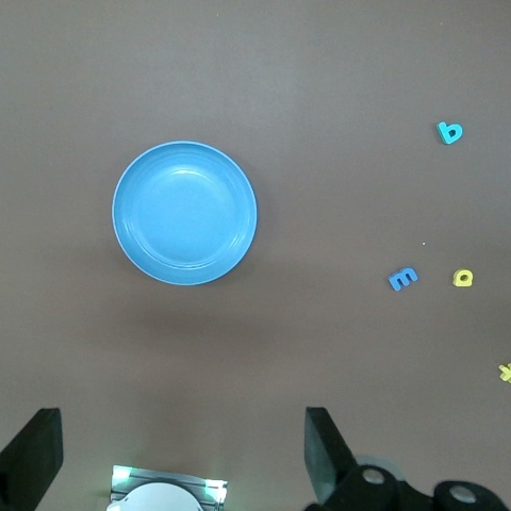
The up/down offset of the blue plate at [184, 207] from the tool axis, in the gripper's own frame, is 100 mm up.
For the fingers to line up with the blue plate at [184, 207], the hand should shift 27 mm to the left.
The along-axis distance from the fingertips to the blue plate at [184, 207] works out to 424 mm.
